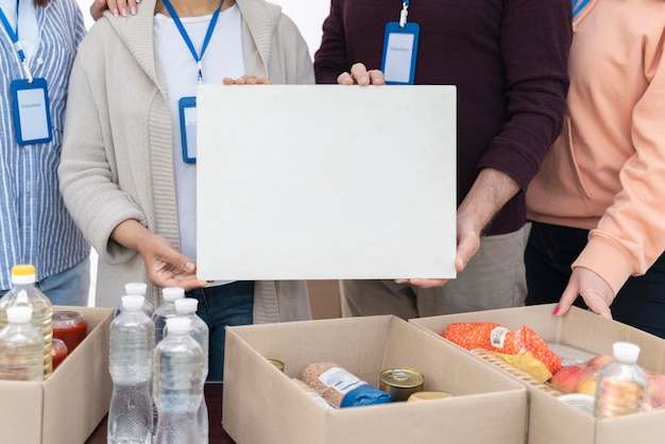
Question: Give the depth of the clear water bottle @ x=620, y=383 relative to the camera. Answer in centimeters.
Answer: Roughly 146.5 cm from the viewpoint.

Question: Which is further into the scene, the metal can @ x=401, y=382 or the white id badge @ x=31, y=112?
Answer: The white id badge, I'd say.

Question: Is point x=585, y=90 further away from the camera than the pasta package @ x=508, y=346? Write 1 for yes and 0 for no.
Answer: 1

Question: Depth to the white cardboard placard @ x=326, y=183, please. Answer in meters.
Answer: Estimated at 1.737 m.

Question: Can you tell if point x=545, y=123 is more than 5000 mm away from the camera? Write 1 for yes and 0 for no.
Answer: 0

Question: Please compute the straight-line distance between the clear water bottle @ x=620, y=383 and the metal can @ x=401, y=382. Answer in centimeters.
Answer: About 32.7 cm apart.

